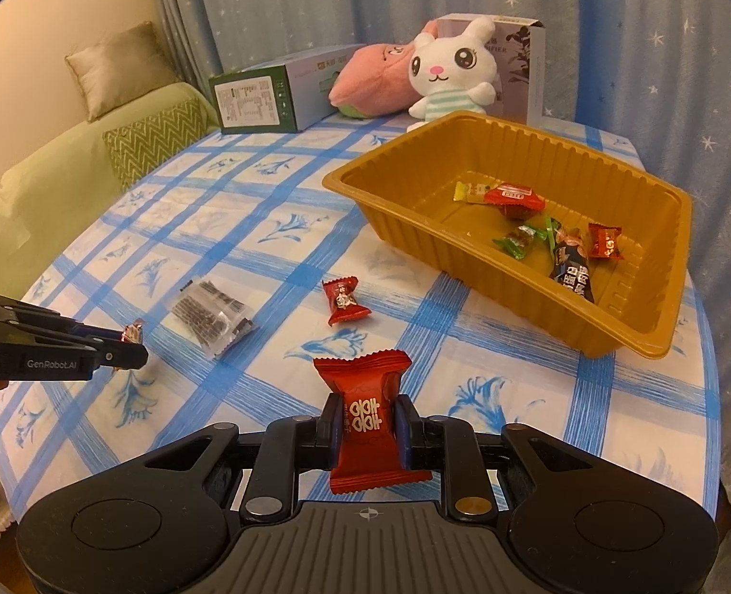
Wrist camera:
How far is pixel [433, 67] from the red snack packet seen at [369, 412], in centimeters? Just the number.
42.2

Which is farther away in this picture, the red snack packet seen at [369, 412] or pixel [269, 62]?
pixel [269, 62]

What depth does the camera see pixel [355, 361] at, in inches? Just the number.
5.8

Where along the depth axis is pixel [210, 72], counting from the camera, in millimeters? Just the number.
1198

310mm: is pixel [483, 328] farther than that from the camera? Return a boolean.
False

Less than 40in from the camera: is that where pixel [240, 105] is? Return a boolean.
True

